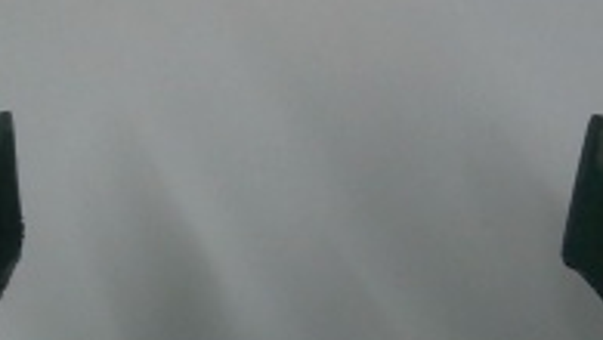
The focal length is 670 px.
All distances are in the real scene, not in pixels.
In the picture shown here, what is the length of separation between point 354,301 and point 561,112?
0.228 feet

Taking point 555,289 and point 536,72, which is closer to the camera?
point 555,289

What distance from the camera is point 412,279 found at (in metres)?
0.149

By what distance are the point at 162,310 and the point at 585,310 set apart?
8.8 cm

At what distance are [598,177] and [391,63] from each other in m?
0.091

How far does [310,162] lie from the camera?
163mm

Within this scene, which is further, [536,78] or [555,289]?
[536,78]

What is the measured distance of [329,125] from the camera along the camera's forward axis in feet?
0.551

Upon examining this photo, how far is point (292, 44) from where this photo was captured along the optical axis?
0.180 metres

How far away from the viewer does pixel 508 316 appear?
14.6 centimetres

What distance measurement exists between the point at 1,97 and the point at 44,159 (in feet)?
0.081

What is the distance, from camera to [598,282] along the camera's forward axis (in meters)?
0.093

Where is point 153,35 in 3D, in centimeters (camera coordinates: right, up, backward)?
(-4.1, 3.8, -18.2)

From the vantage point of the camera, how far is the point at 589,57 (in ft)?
0.581

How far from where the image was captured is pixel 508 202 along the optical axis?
0.518ft

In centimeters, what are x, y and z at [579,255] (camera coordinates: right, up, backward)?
(3.7, -1.1, -9.6)

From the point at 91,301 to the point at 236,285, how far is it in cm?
3.2

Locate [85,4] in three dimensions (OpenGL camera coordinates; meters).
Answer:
(-0.063, 0.048, -0.188)

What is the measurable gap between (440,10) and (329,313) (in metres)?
0.089

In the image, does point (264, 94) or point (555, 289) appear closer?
point (555, 289)

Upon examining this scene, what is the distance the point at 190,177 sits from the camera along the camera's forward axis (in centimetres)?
16.1
